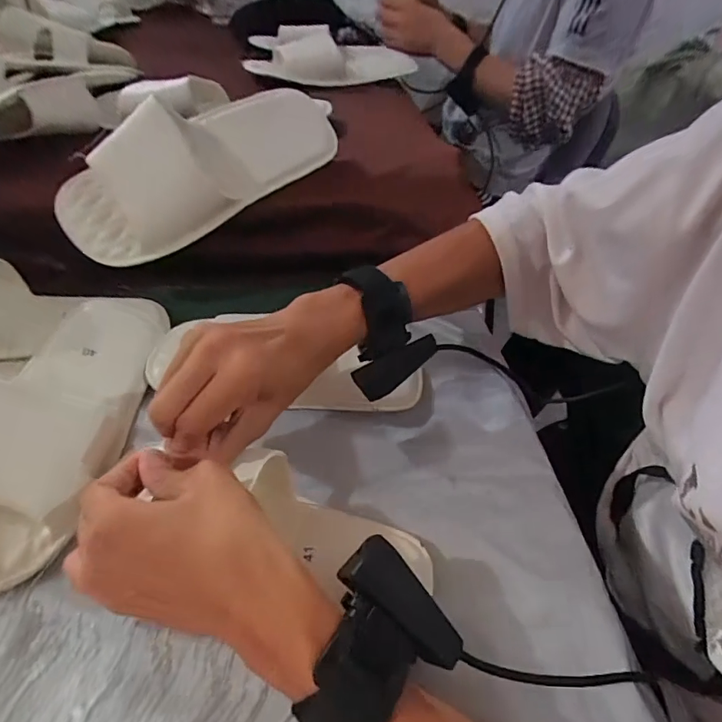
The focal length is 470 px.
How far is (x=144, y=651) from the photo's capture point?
10.32 inches

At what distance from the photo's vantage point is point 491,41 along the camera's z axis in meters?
0.95

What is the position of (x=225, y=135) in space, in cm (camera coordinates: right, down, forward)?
(-12.9, -21.5, 44.4)

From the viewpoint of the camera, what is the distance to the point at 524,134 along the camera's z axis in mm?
781

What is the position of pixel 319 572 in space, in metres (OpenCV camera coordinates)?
(-0.026, 0.131, 0.289)

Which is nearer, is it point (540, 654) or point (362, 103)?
point (540, 654)

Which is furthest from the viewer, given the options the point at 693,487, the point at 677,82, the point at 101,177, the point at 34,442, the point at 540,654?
the point at 677,82

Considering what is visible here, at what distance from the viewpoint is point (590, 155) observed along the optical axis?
35.54 inches

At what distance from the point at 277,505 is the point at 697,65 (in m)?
1.64

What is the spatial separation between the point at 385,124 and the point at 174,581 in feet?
2.55

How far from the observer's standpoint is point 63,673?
0.833ft

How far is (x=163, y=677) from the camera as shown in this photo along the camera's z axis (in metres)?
0.26

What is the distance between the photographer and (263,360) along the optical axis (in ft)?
0.93

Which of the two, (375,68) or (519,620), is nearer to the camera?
(519,620)

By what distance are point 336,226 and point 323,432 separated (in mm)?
214

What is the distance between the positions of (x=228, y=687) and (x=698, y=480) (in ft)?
0.89

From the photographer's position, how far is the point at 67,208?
0.44m

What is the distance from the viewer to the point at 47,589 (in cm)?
28.3

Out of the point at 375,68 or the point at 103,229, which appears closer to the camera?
the point at 103,229

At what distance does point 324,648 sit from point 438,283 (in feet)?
0.82

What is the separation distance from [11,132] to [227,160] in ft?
0.75

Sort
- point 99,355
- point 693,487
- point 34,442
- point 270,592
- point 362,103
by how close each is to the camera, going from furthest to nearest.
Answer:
point 362,103 → point 99,355 → point 34,442 → point 693,487 → point 270,592

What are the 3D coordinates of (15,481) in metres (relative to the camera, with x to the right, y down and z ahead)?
(-0.220, 0.077, 0.297)
